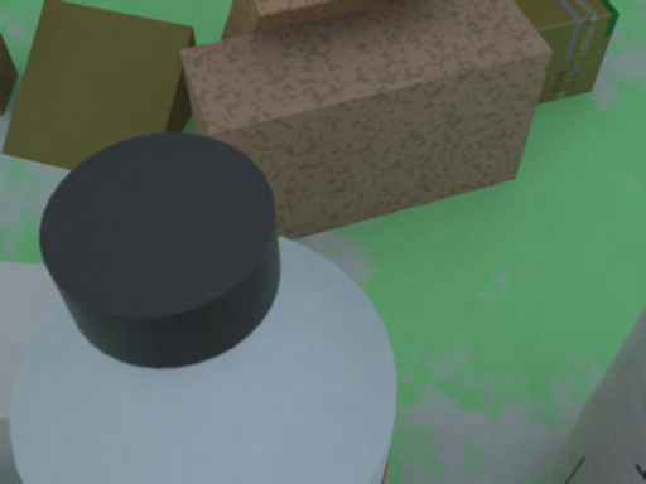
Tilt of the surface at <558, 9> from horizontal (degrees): 0 degrees
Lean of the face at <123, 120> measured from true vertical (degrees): 58 degrees
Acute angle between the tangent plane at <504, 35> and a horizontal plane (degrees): 0 degrees
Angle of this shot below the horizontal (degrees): 54 degrees
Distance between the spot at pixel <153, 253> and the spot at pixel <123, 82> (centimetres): 22.8 cm
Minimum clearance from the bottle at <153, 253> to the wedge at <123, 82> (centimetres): 10.8 cm
